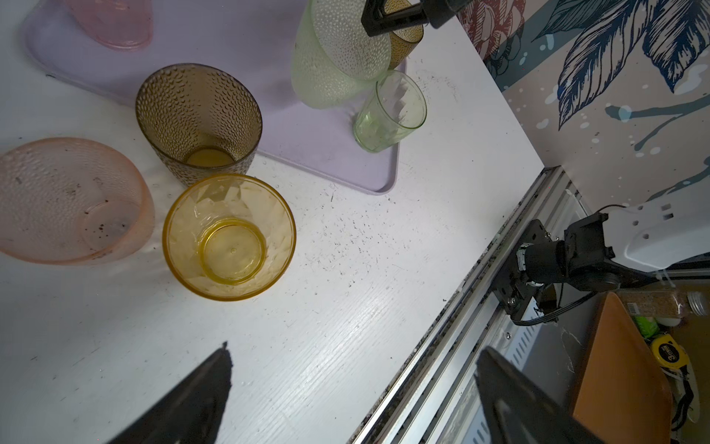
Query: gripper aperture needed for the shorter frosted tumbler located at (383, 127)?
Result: 5.8 cm.
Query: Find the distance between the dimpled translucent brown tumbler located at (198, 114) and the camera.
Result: 22.1 cm.
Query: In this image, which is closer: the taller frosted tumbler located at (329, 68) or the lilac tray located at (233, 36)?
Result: The taller frosted tumbler.
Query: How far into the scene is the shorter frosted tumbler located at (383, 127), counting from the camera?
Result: 29.4 cm.
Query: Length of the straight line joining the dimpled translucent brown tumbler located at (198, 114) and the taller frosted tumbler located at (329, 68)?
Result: 12.3 cm.
